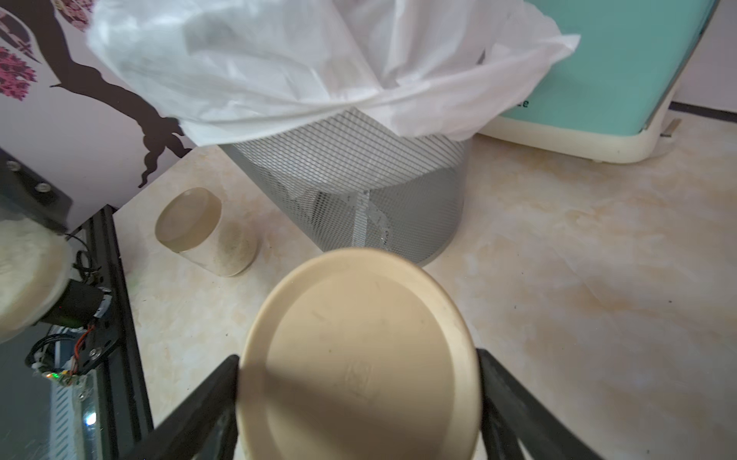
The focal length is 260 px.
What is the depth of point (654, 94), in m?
0.24
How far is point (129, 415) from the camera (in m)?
0.33
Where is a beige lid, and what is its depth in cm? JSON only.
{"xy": [350, 317], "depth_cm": 8.9}
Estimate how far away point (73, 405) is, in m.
0.36
